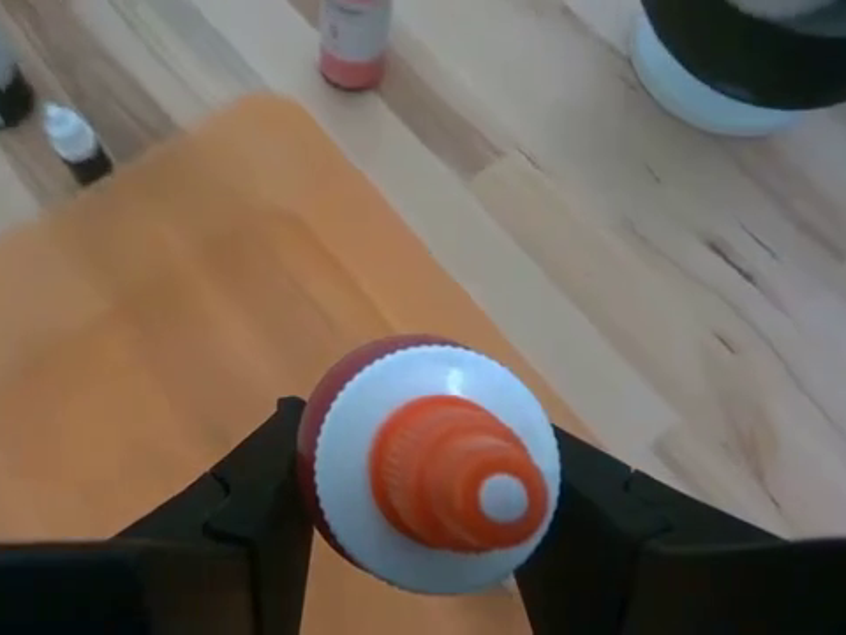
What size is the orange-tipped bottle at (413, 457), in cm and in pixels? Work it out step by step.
Real size ≈ 3.4 cm
Edges: (308, 404), (546, 524)
Apparent size = sqrt((546 - 308)^2 + (524 - 404)^2) = 267 px
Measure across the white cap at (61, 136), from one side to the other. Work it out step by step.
Real size ≈ 1.8 cm
Edges: (51, 147), (81, 117)
Apparent size = sqrt((81 - 51)^2 + (147 - 117)^2) = 42 px
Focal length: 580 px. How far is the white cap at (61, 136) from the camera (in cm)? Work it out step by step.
Distance from the camera = focal length * real size / apparent size = 580 * 1.8 / 42 = 24.9 cm
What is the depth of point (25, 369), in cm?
25.1
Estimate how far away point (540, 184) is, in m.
0.292
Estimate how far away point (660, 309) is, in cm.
27.2
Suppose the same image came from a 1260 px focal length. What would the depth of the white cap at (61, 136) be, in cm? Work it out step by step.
Distance from the camera = focal length * real size / apparent size = 1260 * 1.8 / 42 = 54.0 cm
